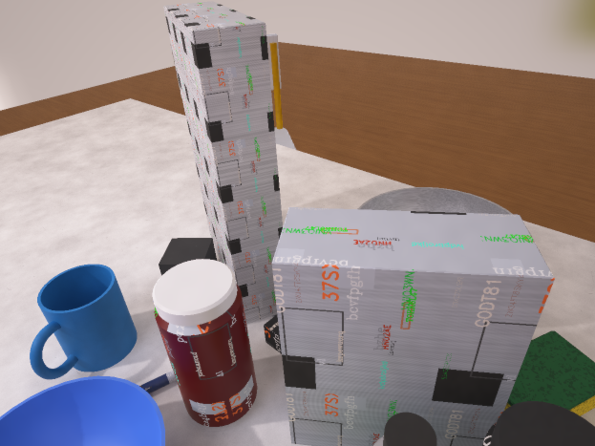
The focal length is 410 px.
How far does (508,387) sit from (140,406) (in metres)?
0.287

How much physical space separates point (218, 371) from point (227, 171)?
0.554 ft

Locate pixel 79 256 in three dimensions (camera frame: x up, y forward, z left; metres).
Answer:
(-0.048, 0.601, 0.316)

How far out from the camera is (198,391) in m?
0.341

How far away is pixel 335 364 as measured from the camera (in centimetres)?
29.1

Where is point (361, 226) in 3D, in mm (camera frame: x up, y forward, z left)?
(-2, 273, -42)

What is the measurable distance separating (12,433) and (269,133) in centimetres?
32.6

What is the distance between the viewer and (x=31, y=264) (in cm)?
59.2

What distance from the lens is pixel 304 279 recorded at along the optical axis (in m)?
0.251

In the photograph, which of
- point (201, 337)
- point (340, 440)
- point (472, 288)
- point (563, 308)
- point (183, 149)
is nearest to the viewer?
point (472, 288)

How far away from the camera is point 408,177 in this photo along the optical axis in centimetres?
238.0

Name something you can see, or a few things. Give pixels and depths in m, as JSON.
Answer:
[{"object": "jar", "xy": [206, 340], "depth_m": 0.308}, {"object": "mug", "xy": [86, 327], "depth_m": 0.400}, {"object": "box", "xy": [403, 321], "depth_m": 0.259}]

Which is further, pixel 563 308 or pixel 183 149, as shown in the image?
pixel 183 149

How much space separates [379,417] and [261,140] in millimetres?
247

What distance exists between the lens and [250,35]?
1.045 ft

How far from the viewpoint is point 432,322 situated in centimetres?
25.5

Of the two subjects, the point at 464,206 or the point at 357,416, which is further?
the point at 464,206

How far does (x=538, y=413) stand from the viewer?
0.787 ft
